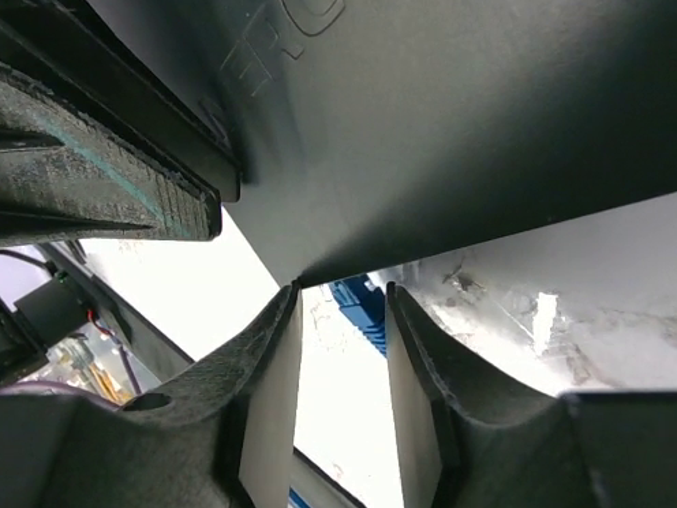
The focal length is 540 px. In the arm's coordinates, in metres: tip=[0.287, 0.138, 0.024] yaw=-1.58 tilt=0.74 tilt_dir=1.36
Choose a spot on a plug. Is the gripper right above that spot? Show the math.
Plug: at (359, 303)
Where the gripper would land: (351, 292)
Error right in the picture ~ 0.003 m
Error up in the picture ~ -0.003 m
Picture right, in the arm's axes = (cos(yaw), sin(yaw)) = (cos(-1.58), sin(-1.58)) = (-0.009, -1.000)
Picture up, in the arm's axes = (-sin(yaw), cos(yaw)) = (1.000, -0.009)
Move = error right * picture right + error up * picture up = 0.003 * (-0.009, -1.000) + (-0.003) * (1.000, -0.009) = (-0.003, -0.003) m
Target = tip + move = (0.287, 0.138) + (-0.003, -0.003) = (0.284, 0.135) m
Distance to move = sqrt((-0.003)**2 + (-0.003)**2) = 0.004 m
Lined up (within 0.02 m)? 0.004 < 0.02, so yes
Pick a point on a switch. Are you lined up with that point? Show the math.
Switch: at (489, 60)
Where the gripper would land: (351, 292)
Error right in the picture ~ 0.037 m
Error up in the picture ~ 0.084 m
Picture right, in the arm's axes = (cos(yaw), sin(yaw)) = (cos(-1.58), sin(-1.58)) = (-0.009, -1.000)
Picture up, in the arm's axes = (-sin(yaw), cos(yaw)) = (1.000, -0.009)
Move = error right * picture right + error up * picture up = 0.037 * (-0.009, -1.000) + 0.084 * (1.000, -0.009) = (0.084, -0.038) m
Target = tip + move = (0.287, 0.138) + (0.084, -0.038) = (0.371, 0.100) m
Distance to move = sqrt(0.084**2 + (-0.038)**2) = 0.092 m
Lined up (within 0.02 m)? 0.092 >= 0.02, so no
